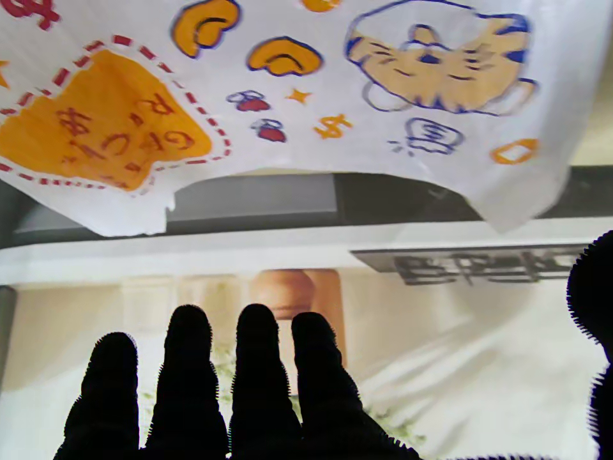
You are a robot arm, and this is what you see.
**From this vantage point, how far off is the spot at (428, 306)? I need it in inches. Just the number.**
16.3

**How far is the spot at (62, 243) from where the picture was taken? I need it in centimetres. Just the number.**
44.6

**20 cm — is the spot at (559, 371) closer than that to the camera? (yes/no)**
No

